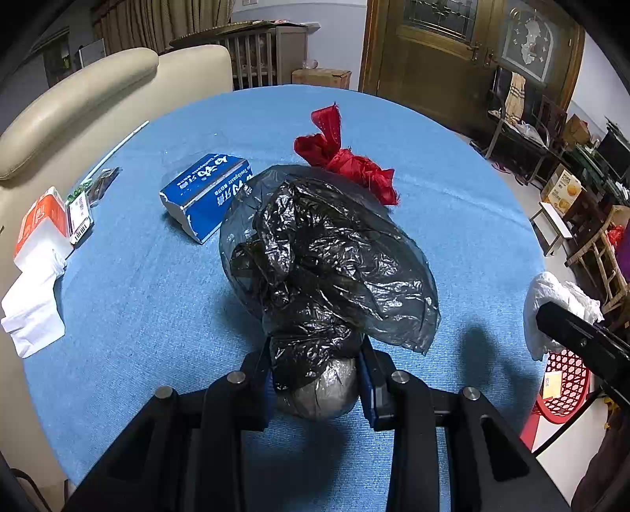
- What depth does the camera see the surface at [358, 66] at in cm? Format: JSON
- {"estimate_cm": 170.7}
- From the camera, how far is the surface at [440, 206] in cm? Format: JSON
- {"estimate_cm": 25.0}
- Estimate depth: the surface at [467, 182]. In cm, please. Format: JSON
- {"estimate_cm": 28.8}
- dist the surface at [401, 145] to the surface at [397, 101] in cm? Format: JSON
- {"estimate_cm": 231.0}
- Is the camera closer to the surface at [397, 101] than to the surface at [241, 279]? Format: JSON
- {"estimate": false}
